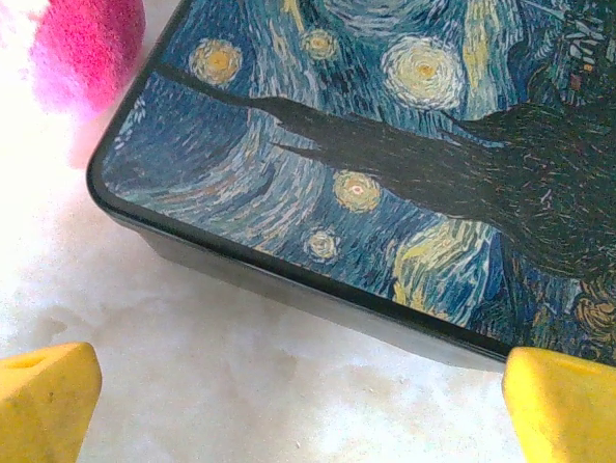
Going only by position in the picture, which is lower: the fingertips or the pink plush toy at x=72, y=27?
the fingertips
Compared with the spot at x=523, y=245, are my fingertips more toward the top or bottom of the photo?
bottom
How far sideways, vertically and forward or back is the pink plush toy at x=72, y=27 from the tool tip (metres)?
0.089 left, 0.069 up and 0.102 forward
